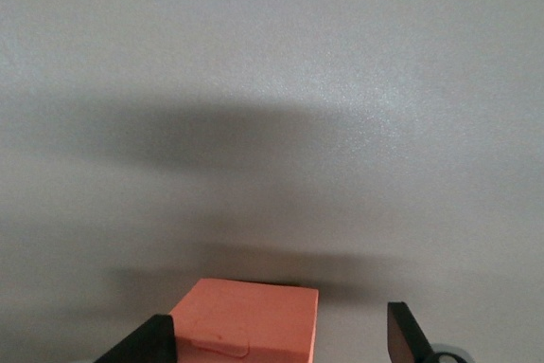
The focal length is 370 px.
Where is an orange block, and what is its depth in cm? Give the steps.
Location: (244, 334)
Endpoints: (177, 340), (312, 351)
Apparent size = √((312 − 177)² + (351 − 340)²) = 135 px
Actual size ≈ 5.4 cm
Depth = focal length × actual size ÷ apparent size = 370 × 5.4 ÷ 135 = 14.8 cm
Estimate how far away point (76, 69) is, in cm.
17.2
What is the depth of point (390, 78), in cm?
18.1
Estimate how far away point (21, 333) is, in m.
0.19
